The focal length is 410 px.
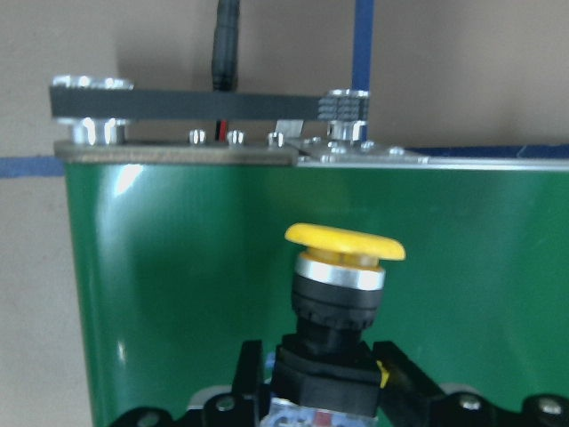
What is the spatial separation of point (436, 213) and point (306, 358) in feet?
0.267

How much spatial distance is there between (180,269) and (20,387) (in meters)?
0.153

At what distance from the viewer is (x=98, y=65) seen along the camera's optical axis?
0.623 ft

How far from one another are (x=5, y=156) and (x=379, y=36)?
0.629 ft

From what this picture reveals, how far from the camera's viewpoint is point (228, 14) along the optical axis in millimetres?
190

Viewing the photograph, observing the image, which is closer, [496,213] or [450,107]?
[496,213]

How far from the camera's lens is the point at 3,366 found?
0.222 m

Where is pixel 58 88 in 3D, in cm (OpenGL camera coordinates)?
(-7.2, 4.0, -12.9)

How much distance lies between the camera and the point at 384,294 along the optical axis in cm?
17.1

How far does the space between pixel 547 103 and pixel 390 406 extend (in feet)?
0.717

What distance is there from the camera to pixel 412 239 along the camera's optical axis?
0.547 feet

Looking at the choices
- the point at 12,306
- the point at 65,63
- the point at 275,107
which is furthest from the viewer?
the point at 12,306

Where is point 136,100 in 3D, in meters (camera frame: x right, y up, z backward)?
(-0.049, 0.038, -0.135)

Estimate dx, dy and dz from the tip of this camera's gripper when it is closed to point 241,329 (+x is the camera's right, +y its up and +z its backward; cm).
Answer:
(-3.0, 1.2, -0.3)

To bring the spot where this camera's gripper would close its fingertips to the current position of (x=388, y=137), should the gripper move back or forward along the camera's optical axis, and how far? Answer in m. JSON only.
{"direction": "forward", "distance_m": 0.070}

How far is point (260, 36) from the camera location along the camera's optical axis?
0.657ft

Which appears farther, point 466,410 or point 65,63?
point 65,63

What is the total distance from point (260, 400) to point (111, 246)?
2.89 inches

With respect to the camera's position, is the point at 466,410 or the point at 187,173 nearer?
the point at 466,410

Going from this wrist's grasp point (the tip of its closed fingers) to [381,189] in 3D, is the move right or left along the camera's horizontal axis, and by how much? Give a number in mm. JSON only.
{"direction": "right", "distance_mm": 24}

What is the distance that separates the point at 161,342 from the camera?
6.22 inches

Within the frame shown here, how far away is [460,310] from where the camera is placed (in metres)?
0.181

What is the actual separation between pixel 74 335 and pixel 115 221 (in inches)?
4.75

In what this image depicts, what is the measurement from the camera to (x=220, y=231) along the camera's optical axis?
0.150 m

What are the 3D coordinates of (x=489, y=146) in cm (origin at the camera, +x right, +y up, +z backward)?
(12.0, 4.1, -24.5)

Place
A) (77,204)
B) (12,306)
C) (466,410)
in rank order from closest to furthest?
(466,410), (77,204), (12,306)

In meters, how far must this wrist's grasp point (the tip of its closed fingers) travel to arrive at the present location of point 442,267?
0.065
